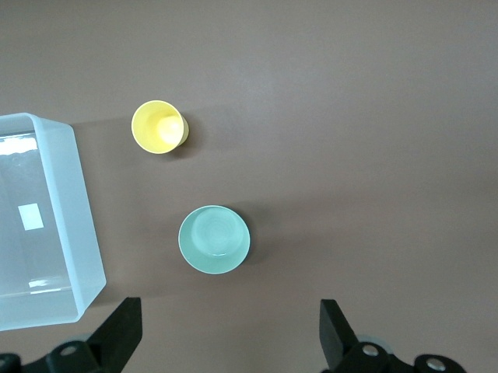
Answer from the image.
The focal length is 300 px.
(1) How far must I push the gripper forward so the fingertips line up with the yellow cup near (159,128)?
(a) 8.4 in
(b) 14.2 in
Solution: b
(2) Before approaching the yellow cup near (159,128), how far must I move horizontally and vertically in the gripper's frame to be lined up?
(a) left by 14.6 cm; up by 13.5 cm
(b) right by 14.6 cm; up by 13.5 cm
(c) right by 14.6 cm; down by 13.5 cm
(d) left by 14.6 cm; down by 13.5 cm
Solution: a
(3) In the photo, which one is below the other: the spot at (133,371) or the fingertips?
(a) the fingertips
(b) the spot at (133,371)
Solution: b
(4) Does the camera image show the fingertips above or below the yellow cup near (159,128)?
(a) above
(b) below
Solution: b
